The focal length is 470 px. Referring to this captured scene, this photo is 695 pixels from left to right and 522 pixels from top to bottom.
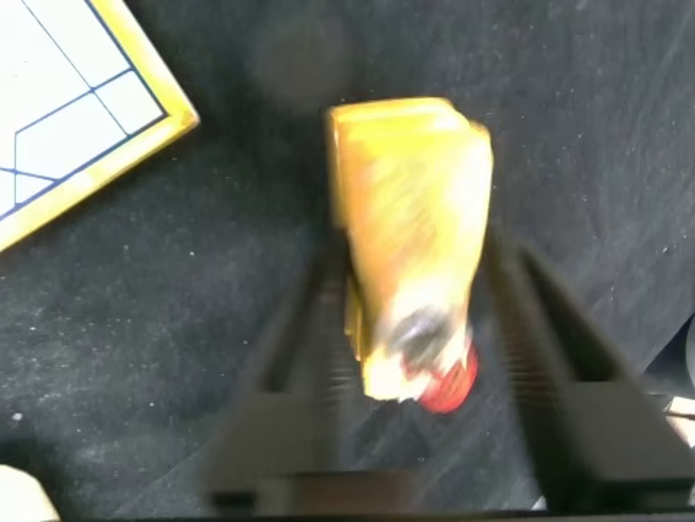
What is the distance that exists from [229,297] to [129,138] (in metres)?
0.050

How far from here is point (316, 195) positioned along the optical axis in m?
0.127

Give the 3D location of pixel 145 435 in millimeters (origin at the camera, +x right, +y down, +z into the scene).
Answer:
(-49, 43, 118)

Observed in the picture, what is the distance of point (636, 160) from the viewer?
0.227m

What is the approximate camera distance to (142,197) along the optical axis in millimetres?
101

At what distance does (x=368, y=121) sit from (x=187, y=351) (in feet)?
0.232

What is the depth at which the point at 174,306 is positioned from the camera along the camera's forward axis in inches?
4.43

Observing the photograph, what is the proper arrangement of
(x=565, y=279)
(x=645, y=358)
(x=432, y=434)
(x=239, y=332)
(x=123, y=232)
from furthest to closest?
(x=645, y=358) > (x=565, y=279) > (x=432, y=434) > (x=239, y=332) > (x=123, y=232)

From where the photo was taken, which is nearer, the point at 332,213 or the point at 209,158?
the point at 209,158

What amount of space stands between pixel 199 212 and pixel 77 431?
5.6 cm

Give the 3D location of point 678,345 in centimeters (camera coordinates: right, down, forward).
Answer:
(25.1, 6.4, 33.6)

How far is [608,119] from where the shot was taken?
202 millimetres

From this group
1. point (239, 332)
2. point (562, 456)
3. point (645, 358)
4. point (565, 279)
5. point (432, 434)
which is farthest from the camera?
point (645, 358)

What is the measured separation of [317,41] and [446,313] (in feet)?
0.237

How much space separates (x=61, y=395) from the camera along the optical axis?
10.3 centimetres

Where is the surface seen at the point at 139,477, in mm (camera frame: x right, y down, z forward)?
(-52, 54, 120)

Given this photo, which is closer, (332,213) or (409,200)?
(409,200)

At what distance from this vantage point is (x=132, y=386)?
0.368 ft

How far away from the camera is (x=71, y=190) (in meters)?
0.079

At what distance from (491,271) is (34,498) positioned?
0.108m

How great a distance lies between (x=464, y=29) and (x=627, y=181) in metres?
0.143

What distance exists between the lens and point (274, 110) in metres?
0.113

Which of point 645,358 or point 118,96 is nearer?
point 118,96
